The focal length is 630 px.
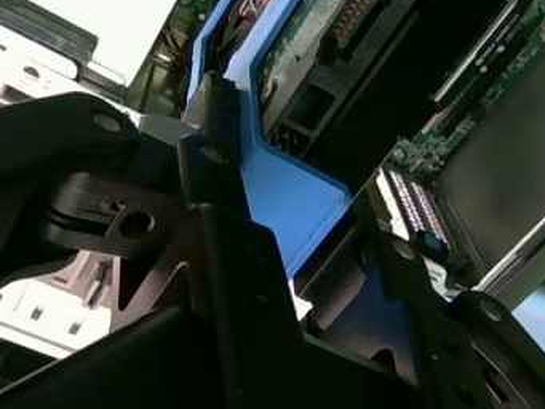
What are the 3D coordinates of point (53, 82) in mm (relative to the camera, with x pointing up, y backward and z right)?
(58, -294, -105)

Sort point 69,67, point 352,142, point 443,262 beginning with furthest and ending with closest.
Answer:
point 443,262 > point 69,67 > point 352,142

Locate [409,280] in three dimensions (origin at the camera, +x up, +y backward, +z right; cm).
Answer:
(-1.4, -11.7, 2.5)

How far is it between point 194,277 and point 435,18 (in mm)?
76

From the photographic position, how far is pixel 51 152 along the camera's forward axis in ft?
0.301

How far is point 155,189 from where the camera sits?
10.7 cm

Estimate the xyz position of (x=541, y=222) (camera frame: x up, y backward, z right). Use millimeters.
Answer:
(-10, -361, 148)

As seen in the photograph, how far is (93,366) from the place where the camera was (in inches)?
2.78

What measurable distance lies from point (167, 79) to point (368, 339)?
31.0 cm

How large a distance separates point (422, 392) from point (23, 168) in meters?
0.063

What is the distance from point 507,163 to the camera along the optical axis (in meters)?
0.429

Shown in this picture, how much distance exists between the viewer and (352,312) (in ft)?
0.404

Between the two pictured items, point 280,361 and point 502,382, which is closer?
point 280,361

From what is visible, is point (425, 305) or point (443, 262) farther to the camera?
point (443, 262)

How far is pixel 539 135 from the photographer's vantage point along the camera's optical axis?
0.413 m

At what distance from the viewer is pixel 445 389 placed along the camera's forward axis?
87 mm

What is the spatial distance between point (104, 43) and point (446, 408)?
259 millimetres

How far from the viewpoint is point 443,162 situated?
510 mm

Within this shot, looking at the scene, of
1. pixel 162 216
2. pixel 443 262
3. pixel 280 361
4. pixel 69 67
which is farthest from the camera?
pixel 443 262

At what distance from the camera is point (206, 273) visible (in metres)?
0.084

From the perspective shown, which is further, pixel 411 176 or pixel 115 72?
pixel 411 176

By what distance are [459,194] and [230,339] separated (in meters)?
0.422

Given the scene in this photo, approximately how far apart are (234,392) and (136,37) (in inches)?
10.13
